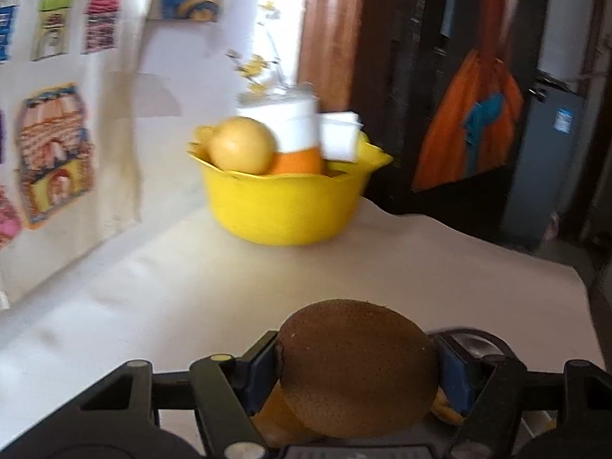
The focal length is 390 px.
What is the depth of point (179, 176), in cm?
40.3
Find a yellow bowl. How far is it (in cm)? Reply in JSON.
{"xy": [263, 208], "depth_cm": 34.9}
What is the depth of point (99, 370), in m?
0.22
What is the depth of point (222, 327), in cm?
29.0
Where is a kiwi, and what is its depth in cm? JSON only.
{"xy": [358, 366], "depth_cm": 11.9}
